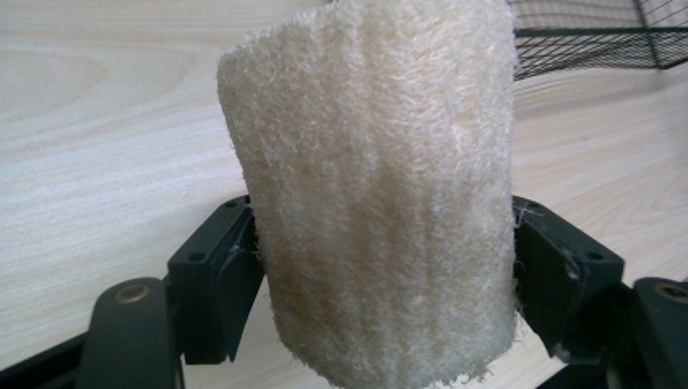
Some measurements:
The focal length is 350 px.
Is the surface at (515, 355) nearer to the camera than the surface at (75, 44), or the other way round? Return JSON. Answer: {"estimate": "surface at (75, 44)"}
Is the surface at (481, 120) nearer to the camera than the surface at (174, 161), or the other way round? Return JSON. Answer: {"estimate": "surface at (481, 120)"}
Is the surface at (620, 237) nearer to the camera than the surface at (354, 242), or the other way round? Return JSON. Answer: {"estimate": "surface at (354, 242)"}
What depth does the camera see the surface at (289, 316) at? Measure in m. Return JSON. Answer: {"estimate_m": 0.078}
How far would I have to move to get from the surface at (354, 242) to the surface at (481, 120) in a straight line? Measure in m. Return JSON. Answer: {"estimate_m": 0.031}
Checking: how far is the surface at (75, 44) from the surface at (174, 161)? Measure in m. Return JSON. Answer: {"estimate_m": 0.070}
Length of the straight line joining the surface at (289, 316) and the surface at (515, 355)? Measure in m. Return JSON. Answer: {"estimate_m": 0.219}
